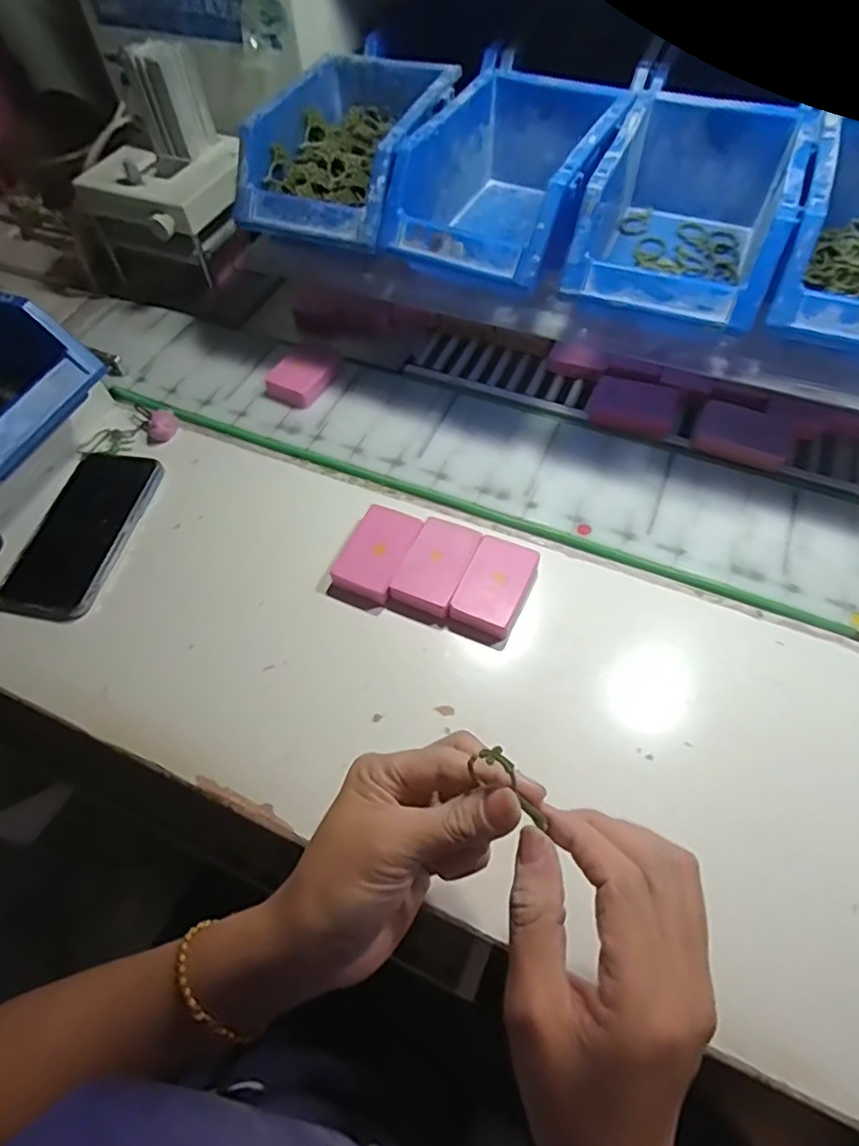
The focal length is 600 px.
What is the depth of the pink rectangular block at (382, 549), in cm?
44.4
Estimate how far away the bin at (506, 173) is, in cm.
45.0
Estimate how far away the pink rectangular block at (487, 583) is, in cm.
42.4
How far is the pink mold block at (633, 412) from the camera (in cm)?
50.5
